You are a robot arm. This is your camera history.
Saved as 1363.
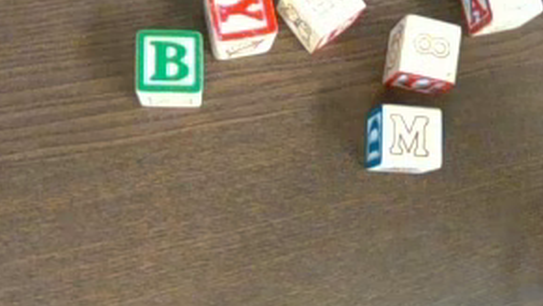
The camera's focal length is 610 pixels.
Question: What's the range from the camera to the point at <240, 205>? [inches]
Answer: 12.2 inches

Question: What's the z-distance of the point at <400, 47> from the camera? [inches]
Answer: 11.9 inches

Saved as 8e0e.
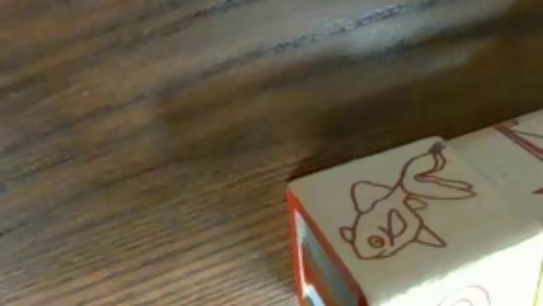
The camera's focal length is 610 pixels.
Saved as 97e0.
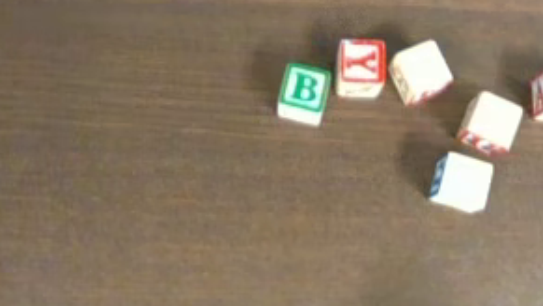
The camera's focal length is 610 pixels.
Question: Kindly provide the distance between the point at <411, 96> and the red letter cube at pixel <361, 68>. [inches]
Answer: 1.6 inches

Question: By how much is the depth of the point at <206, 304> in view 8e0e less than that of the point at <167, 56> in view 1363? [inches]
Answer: 6.7 inches

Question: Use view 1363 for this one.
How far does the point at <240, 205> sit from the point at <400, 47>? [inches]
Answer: 4.5 inches

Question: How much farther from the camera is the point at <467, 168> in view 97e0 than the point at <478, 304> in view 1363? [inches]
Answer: 2.8 inches

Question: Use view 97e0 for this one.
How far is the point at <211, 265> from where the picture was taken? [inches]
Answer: 16.0 inches

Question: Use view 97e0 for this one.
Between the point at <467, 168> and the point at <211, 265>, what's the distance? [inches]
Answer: 7.1 inches

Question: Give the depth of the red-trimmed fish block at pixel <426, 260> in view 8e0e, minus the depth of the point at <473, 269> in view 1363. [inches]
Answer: -9.2 inches

